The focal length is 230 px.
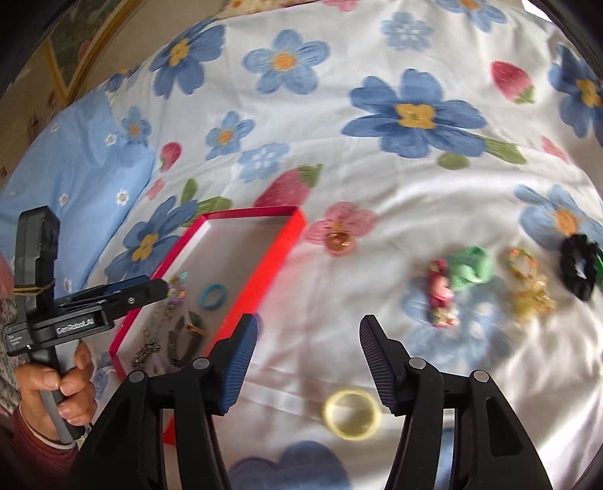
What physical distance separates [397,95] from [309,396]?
0.514 metres

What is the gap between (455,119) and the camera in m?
0.306

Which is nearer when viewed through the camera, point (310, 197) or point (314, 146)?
point (310, 197)

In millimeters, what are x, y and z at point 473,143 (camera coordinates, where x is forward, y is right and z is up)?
(272, 274, 188)

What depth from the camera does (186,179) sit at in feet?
1.641

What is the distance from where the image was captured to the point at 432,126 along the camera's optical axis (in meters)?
0.327

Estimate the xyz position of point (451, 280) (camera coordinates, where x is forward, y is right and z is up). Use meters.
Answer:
(0.165, 0.120, -0.018)

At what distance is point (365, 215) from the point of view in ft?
0.836

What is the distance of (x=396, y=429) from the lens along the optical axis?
0.116 meters

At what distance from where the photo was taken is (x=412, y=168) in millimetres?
271

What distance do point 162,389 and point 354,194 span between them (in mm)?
278

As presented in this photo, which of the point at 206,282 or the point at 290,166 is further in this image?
the point at 290,166

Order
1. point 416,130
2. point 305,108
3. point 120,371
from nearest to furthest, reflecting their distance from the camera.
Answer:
point 120,371, point 416,130, point 305,108

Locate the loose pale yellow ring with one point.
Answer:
(352,414)

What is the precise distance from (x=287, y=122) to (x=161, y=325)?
0.455 metres

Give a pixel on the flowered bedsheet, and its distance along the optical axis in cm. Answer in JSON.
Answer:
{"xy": [339, 132], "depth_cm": 39.4}

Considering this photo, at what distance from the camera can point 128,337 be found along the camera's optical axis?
26.5 cm

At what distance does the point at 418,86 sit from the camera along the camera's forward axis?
1.097ft

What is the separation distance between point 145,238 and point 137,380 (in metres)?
0.493
